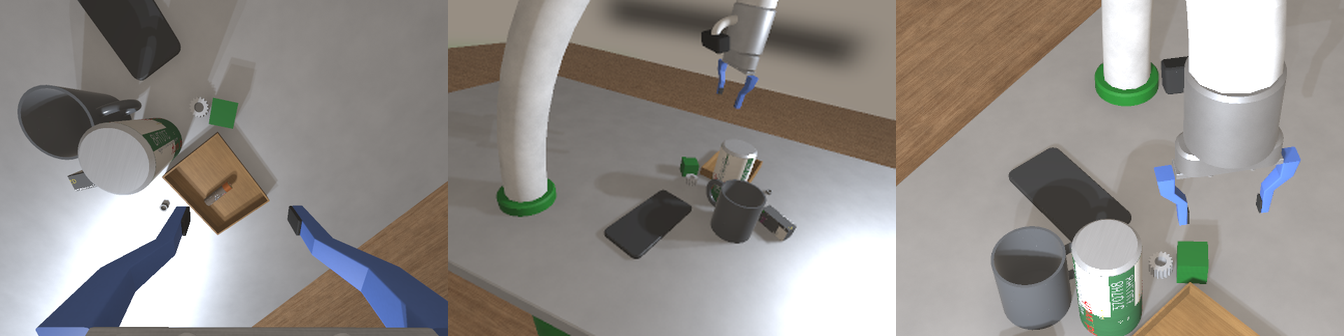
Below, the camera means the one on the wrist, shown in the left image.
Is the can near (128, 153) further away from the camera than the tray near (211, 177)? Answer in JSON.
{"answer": false}
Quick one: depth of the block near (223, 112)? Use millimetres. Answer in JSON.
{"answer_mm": 221}
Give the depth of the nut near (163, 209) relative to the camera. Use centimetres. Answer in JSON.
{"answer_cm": 29.6}
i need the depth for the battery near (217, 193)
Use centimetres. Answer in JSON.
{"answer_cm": 27.4}
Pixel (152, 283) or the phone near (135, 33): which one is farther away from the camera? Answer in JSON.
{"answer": "pixel (152, 283)"}
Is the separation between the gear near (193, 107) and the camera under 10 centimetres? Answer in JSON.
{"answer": false}
